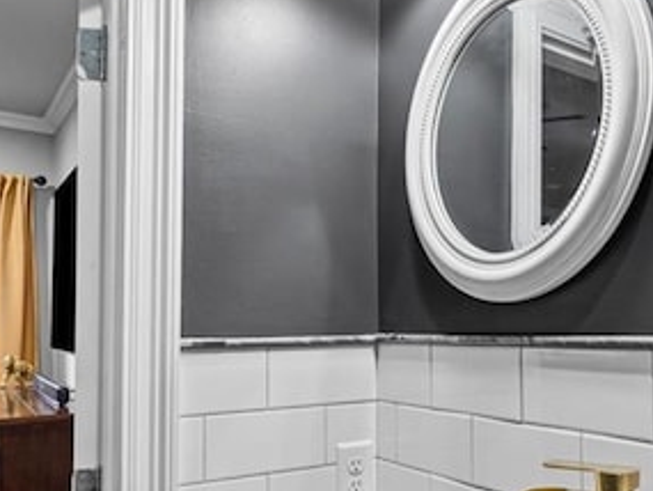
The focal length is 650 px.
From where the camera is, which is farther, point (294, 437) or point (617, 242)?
point (294, 437)

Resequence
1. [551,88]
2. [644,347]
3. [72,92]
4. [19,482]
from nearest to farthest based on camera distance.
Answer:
[644,347]
[551,88]
[19,482]
[72,92]

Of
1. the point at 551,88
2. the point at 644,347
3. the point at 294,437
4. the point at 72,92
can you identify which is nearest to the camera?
the point at 644,347

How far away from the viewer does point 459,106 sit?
107 cm

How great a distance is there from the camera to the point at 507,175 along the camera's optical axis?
97 centimetres

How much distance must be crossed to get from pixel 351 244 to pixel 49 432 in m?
1.83

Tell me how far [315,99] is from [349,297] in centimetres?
36

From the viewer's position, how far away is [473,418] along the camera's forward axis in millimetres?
976

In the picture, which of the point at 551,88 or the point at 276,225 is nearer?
the point at 551,88

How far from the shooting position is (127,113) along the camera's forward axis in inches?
41.8

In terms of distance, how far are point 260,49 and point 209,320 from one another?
0.47m

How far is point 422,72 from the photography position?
1.13 metres

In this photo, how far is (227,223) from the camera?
1.12 metres

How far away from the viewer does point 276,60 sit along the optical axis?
3.90 feet

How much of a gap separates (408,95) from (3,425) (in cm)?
204

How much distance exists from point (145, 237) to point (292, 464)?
1.46ft

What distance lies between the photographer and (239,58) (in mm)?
1159

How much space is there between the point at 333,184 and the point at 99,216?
39cm

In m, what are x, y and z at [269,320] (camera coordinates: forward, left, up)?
(1.13, 0.09, -0.13)

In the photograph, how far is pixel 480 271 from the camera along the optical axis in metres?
0.96

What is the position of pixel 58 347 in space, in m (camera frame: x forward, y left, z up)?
(3.78, 1.43, -0.58)

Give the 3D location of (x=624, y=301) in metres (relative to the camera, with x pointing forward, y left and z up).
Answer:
(0.76, -0.37, -0.07)

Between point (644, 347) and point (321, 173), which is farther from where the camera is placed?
point (321, 173)
